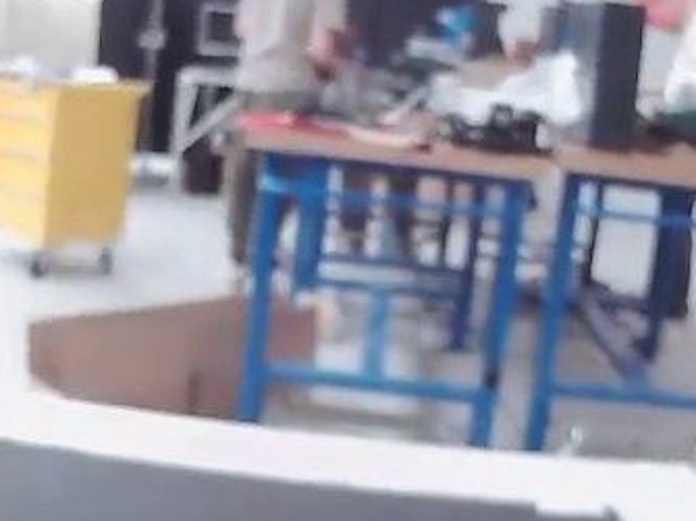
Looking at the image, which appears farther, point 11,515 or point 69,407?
point 69,407

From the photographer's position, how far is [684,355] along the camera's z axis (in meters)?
4.56

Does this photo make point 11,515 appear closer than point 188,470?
Yes

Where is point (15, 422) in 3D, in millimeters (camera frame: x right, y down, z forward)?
(-334, 164, 1106)

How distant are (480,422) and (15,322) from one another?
1832mm

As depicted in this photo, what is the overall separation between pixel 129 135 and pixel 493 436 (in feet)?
8.05

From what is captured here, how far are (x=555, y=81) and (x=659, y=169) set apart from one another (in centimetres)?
58.6

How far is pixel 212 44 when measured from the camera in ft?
26.11

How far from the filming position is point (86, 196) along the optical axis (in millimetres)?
4915

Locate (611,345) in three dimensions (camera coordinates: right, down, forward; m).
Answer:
(0.924, 0.300, 3.925)

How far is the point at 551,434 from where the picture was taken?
3.51 metres

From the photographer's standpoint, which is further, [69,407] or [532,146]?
[532,146]

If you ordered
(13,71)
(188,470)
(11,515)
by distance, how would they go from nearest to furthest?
1. (11,515)
2. (188,470)
3. (13,71)

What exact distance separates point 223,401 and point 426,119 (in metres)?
1.04

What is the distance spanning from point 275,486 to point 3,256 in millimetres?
4369

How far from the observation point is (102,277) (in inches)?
197.93

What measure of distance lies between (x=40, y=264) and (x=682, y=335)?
9.318 feet

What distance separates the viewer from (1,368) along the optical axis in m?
3.53

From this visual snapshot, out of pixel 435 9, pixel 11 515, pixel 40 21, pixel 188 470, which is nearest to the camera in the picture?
pixel 11 515

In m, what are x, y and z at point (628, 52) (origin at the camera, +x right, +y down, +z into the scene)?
(0.805, -0.594, 3.162)

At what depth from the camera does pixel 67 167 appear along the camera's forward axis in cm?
481.7

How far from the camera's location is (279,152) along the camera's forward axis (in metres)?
3.12

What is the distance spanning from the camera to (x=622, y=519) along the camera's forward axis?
1023mm
